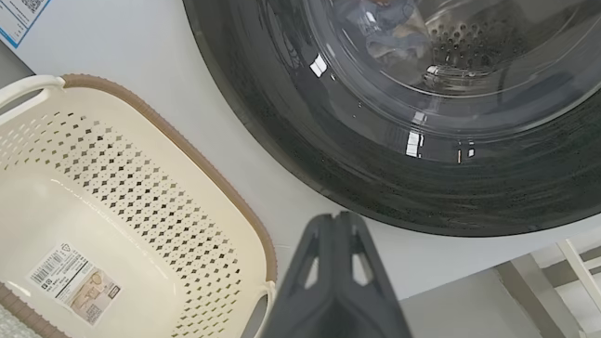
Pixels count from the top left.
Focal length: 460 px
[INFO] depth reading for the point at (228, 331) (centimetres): 45.5
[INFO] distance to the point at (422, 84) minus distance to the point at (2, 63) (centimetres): -8.9
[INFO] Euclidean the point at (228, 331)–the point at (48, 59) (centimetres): 34.3
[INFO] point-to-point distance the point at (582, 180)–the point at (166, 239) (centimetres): 44.0
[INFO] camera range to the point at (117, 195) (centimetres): 52.4
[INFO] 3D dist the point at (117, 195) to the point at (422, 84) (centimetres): 35.2
